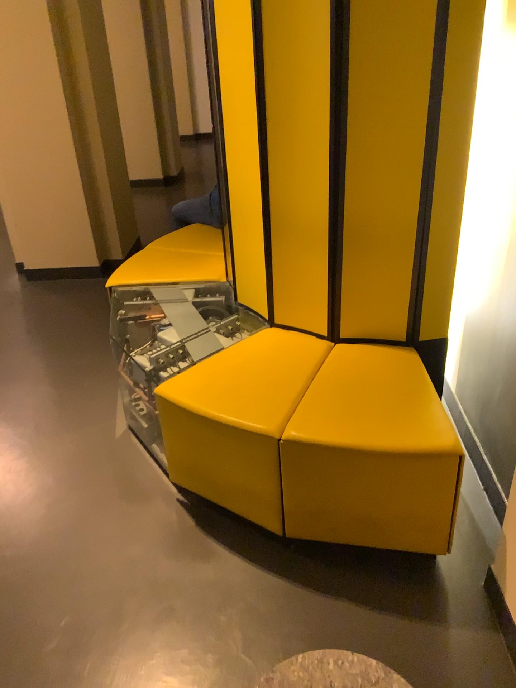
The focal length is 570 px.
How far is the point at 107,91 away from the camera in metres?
3.79

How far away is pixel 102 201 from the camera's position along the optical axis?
4027 millimetres

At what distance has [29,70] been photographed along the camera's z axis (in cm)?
350

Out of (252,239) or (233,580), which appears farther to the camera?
(252,239)

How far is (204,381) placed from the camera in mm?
1936

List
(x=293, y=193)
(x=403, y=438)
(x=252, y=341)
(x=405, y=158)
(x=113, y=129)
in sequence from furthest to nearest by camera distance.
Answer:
(x=113, y=129)
(x=252, y=341)
(x=293, y=193)
(x=405, y=158)
(x=403, y=438)

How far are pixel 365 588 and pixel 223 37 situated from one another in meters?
1.88

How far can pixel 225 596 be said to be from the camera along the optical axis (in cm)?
177

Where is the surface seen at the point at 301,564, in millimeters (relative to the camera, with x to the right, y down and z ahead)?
(145, 746, 1868)

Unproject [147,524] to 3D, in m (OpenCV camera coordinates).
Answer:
(-0.39, 0.67, 2.05)

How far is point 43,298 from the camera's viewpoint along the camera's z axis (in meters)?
3.92

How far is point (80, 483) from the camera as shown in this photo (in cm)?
226

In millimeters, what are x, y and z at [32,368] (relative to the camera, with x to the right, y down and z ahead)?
(-1210, 171, 3074)

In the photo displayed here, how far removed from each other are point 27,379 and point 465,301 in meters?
2.18

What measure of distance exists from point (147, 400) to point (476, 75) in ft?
5.45

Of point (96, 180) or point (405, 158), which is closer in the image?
point (405, 158)

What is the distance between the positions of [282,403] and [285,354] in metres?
0.29

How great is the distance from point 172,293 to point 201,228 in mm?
907

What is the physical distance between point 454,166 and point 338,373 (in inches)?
30.5

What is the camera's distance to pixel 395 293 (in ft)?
6.69

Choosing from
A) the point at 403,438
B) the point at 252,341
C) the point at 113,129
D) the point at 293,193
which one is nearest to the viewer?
the point at 403,438

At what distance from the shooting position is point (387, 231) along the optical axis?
1.93 meters

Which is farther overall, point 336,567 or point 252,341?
point 252,341
